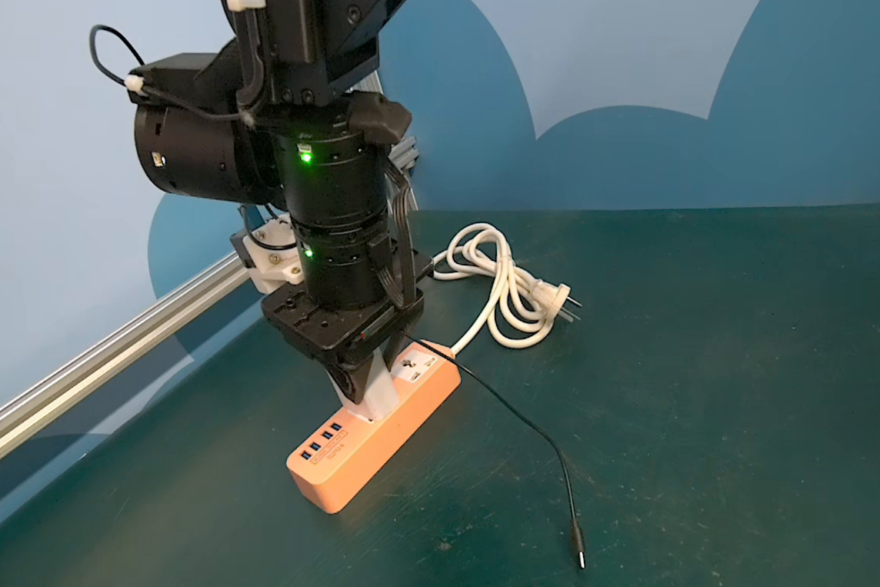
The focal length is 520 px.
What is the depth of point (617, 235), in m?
0.559
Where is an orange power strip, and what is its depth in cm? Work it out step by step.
Location: (332, 463)
Opposite edges: (304, 493), (440, 357)
Size in pixels = √((440 - 304)² + (493 - 357)²) = 192 px
True size ≈ 13.9 cm
Distance = focal length × true size / size in pixels = 520 × 13.9 / 192 = 37.6 cm
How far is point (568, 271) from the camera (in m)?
0.526
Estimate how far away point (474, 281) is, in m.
0.560
